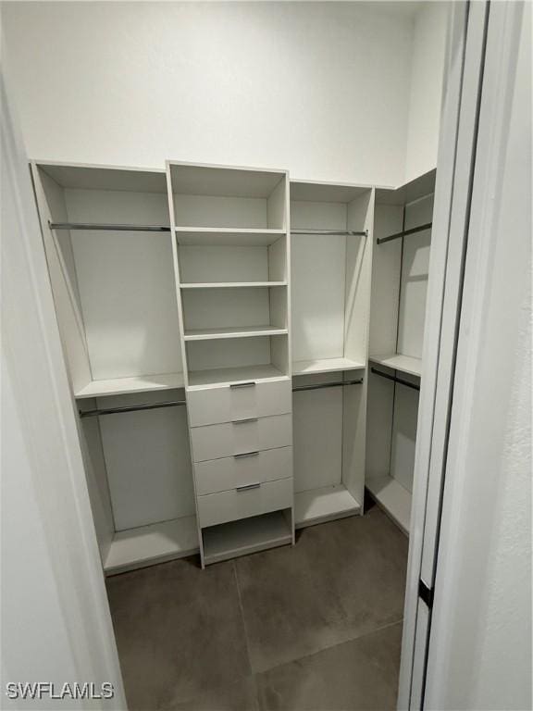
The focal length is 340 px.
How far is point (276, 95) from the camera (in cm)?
197.4
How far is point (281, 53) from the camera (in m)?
1.938
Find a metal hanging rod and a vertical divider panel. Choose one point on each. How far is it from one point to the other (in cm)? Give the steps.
Metal hanging rod: at (108, 227), depth ≈ 173.8 cm
Vertical divider panel: at (356, 341), depth ≈ 222.1 cm
Gap across the image ≈ 149.8 cm
Depth gap = 222.1 - 173.8 = 48.3 cm
Distance = √(gap across the image² + depth gap²) = √(149.8² + 48.3²) = 157.4 cm
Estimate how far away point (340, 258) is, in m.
2.286
